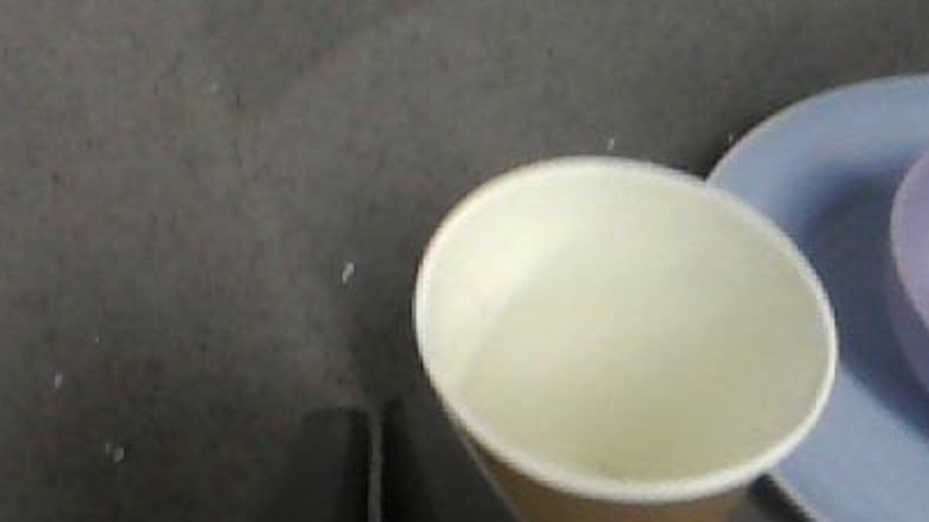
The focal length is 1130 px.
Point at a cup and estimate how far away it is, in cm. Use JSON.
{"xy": [626, 334], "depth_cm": 29.8}
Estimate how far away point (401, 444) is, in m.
0.106
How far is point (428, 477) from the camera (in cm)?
9.8
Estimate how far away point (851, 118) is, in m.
0.422
